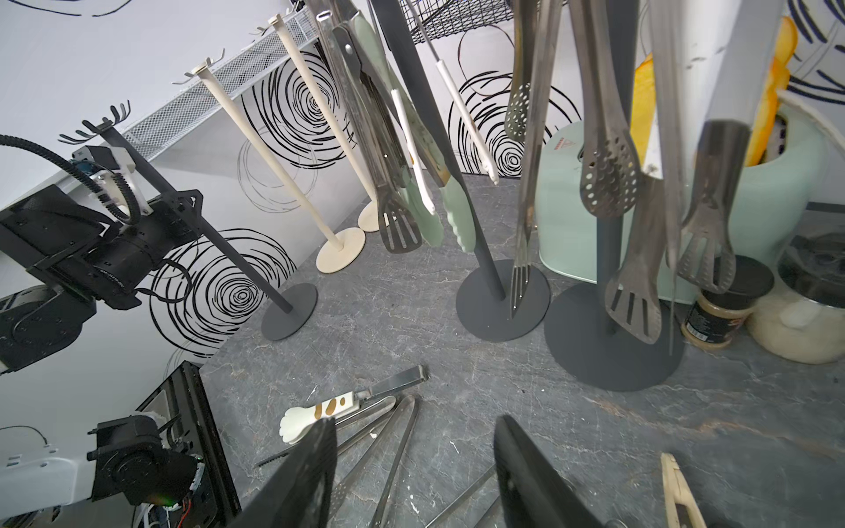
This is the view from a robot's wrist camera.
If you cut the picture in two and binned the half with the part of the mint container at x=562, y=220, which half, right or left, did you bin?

right

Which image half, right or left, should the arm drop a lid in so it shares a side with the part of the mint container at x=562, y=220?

right

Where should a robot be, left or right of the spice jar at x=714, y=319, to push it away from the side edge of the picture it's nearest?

right

